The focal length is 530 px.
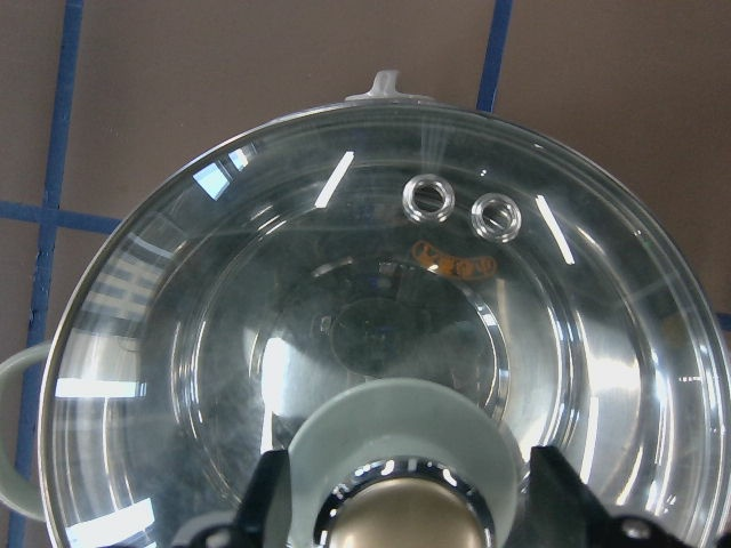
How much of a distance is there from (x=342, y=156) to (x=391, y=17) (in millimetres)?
158

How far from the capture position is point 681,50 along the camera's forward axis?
0.302 meters

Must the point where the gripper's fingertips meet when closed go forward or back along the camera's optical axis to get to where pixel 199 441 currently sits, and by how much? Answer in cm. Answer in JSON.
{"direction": "forward", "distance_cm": 5.6}

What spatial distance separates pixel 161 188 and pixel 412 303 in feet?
0.415

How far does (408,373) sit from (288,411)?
0.198ft

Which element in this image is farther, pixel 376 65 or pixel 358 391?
pixel 376 65

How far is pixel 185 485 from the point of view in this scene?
20.9cm

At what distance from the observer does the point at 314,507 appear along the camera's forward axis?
0.142 metres

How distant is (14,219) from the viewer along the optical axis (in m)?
0.306

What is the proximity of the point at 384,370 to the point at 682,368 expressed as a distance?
0.419 ft

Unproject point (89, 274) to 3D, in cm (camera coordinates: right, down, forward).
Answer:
(-9.3, 0.1, 17.3)

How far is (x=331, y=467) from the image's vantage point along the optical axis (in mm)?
143

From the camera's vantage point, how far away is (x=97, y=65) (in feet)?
0.980

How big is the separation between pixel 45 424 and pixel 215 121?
188mm

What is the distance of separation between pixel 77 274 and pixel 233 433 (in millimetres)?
157

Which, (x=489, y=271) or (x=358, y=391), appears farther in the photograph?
(x=489, y=271)

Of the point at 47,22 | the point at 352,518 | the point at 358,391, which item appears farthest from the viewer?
the point at 47,22

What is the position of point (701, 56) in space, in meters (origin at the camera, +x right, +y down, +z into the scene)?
(0.190, -0.124, 0.302)

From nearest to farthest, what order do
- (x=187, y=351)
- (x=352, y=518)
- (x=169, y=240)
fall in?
(x=352, y=518), (x=169, y=240), (x=187, y=351)

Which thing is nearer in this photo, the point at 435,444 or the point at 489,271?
the point at 435,444

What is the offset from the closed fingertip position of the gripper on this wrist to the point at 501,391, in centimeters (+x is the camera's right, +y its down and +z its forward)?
(5.4, 0.0, 10.6)

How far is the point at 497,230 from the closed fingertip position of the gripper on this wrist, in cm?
9.8

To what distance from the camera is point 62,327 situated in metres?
0.173

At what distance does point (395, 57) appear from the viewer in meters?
0.300

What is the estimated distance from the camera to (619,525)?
10.7 centimetres

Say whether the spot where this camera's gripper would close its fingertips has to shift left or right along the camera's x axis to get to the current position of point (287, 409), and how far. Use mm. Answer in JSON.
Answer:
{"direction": "left", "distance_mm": 50}

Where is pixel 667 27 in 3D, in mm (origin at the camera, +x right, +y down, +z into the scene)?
(169, -139, 300)
